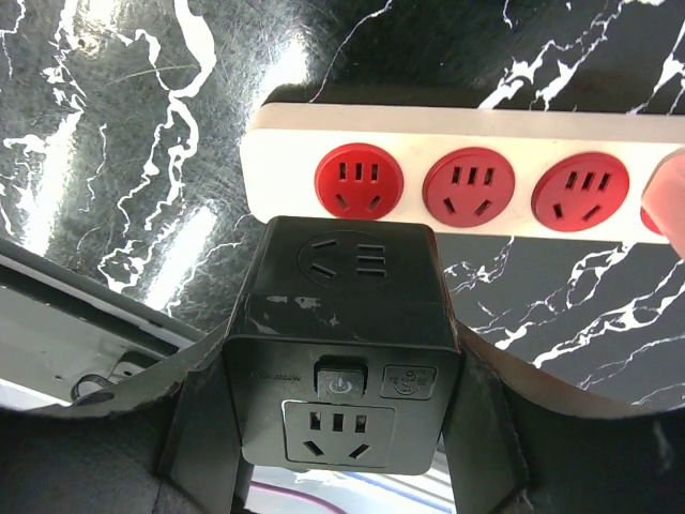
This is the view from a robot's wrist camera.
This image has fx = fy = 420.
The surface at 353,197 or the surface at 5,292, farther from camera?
surface at 5,292
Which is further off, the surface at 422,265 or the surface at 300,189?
surface at 300,189
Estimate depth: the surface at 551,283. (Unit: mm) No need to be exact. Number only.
240
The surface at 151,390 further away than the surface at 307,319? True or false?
False
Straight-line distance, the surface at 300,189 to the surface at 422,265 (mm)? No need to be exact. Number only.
73
